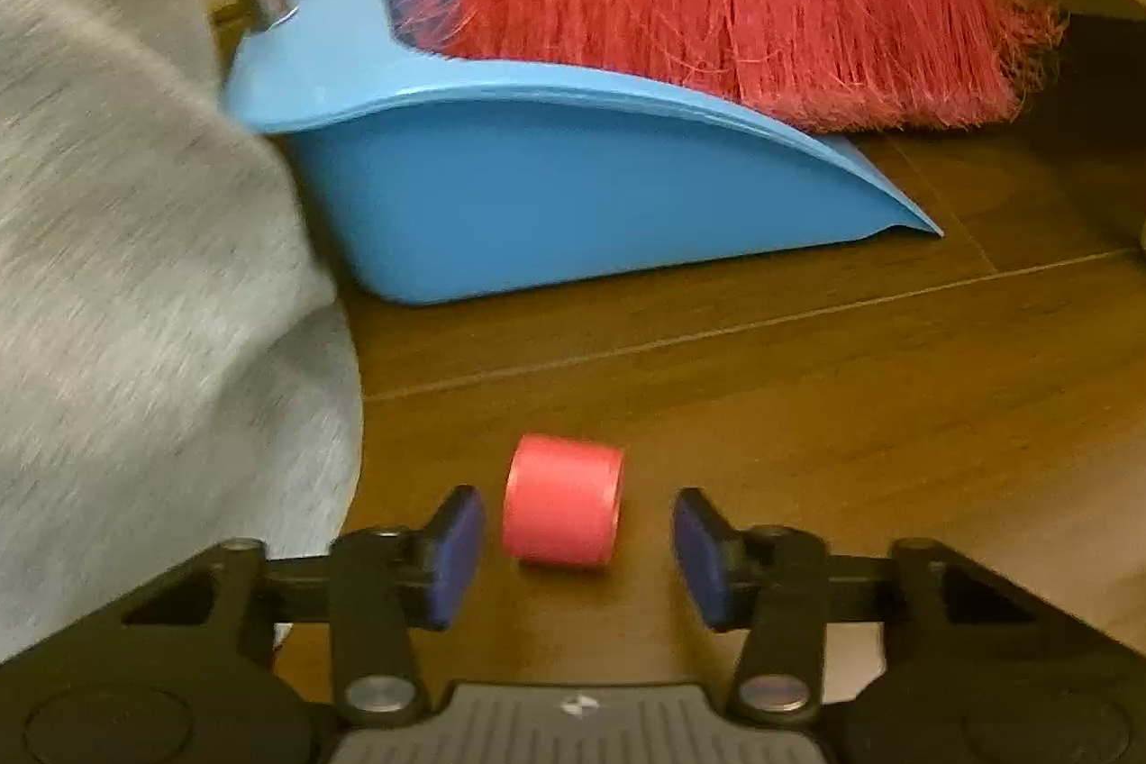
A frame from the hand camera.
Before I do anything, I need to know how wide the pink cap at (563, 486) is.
approximately 0.026 meters

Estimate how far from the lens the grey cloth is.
approximately 0.105 meters

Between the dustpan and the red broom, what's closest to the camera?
the dustpan

